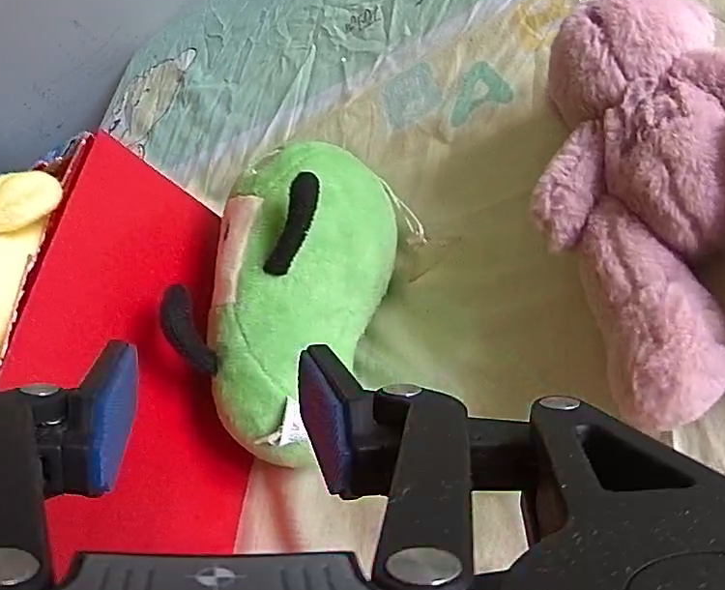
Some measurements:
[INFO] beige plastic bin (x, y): beige plastic bin not found
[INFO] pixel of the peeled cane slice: no peeled cane slice visible
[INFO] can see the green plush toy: yes
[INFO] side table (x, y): can't see any side table
